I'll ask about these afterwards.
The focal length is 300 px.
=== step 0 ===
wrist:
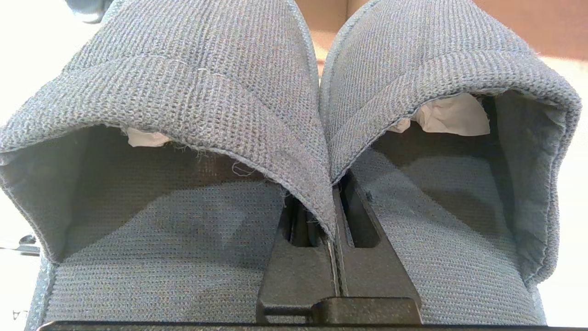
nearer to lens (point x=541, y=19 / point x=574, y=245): point x=574, y=245
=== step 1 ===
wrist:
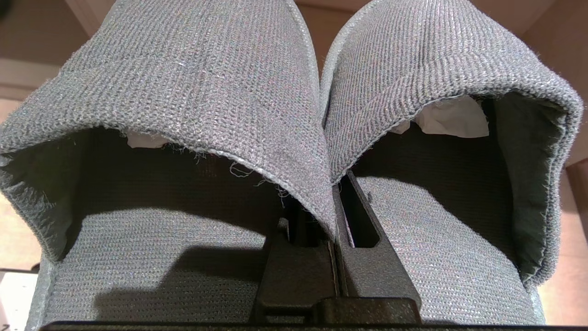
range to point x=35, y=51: 76.1 cm
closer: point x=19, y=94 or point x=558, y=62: point x=19, y=94
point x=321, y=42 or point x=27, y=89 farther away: point x=321, y=42
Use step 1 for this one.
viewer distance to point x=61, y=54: 76.4 cm
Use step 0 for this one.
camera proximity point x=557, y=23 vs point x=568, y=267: point x=568, y=267
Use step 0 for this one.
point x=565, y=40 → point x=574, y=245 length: 52.7 cm
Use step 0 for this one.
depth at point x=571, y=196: 69.3 cm
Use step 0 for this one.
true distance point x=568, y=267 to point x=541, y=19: 63.0 cm
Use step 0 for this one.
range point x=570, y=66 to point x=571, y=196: 34.0 cm
